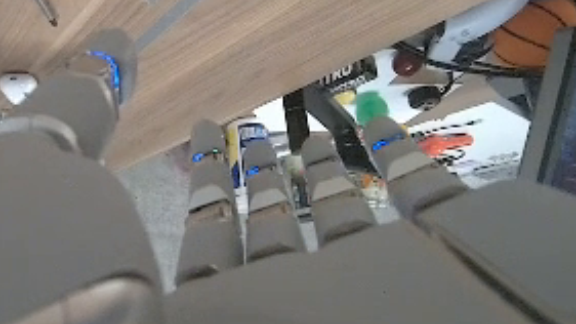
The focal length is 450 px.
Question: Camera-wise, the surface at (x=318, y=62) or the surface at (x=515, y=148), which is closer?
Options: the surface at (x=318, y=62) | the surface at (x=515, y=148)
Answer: the surface at (x=318, y=62)

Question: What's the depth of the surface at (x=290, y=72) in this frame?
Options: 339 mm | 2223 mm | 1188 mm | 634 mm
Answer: 634 mm

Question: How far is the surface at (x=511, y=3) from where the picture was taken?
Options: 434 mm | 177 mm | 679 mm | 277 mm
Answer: 679 mm

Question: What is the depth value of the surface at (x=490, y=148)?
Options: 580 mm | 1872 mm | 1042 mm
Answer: 1872 mm

